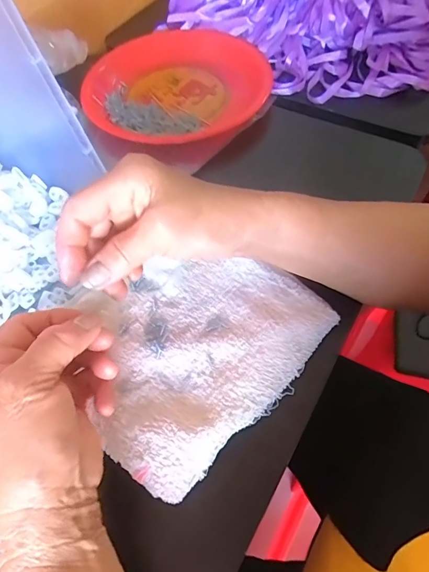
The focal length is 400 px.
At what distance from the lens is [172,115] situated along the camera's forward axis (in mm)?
488

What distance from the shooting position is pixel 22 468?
191 mm

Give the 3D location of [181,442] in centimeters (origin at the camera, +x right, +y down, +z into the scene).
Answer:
(-2.2, 10.4, 26.8)

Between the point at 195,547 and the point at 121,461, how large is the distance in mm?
81

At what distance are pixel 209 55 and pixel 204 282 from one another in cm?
35.2

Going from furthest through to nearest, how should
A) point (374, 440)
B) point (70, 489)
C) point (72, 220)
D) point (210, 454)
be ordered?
point (374, 440), point (210, 454), point (72, 220), point (70, 489)

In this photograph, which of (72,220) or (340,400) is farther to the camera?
(340,400)

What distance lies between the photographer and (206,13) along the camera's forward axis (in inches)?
21.21

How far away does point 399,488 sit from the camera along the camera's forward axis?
1.665 ft

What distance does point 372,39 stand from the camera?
0.514 meters

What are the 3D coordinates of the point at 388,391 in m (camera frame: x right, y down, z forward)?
(0.235, 0.142, 0.541)

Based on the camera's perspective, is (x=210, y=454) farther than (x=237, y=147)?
No

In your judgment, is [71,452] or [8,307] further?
[8,307]

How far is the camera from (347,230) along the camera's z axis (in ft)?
0.936

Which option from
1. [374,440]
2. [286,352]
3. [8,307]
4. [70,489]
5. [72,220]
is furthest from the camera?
[374,440]

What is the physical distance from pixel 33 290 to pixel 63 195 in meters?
0.113

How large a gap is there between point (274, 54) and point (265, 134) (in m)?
0.110

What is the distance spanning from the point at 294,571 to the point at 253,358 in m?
0.302

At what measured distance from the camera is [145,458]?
0.872ft

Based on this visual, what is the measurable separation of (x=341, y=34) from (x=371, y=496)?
585mm

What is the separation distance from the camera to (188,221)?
24.2 centimetres

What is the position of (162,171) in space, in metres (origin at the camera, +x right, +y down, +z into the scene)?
(-0.031, -0.069, 0.241)

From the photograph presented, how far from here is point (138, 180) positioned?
9.31 inches
